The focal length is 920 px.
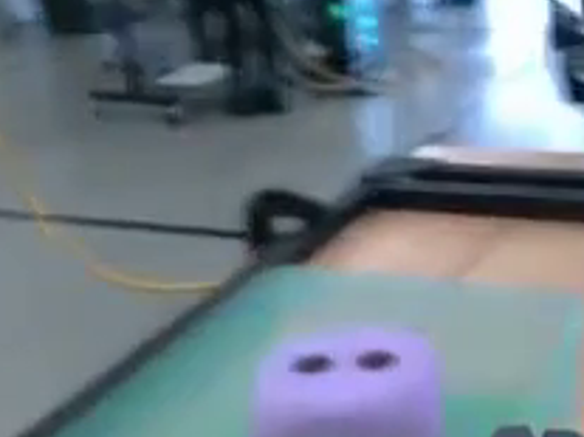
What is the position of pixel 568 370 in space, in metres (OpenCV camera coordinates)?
(0.132, 0.073, 0.420)

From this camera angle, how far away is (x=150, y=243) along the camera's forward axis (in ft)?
9.823

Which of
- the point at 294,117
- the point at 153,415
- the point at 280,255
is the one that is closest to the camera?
the point at 153,415

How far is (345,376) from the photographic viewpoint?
1.231 feet

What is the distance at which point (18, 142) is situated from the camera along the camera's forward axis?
4319mm

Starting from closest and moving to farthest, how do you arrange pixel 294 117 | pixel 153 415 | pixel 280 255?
pixel 153 415
pixel 280 255
pixel 294 117

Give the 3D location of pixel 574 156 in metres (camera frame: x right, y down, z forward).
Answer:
(0.258, -0.058, 0.813)

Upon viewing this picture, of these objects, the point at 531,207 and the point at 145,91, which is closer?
the point at 531,207

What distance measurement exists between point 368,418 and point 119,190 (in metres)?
3.226

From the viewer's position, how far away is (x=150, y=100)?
4.394 m

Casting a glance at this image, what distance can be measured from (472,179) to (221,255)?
81.03 inches

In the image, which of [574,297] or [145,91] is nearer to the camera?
[574,297]

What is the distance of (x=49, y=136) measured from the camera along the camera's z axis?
4358 millimetres

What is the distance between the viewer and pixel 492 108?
149.00 inches

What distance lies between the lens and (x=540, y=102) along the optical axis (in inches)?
150.40

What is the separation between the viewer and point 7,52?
5.815 metres

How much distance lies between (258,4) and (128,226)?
1624mm

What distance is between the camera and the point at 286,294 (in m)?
0.536

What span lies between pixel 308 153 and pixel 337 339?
3257 mm

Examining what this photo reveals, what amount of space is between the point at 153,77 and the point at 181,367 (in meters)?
4.206

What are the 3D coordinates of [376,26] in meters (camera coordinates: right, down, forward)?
(0.452, -0.980, 4.800)

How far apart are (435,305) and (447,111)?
11.354 feet

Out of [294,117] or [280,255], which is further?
[294,117]
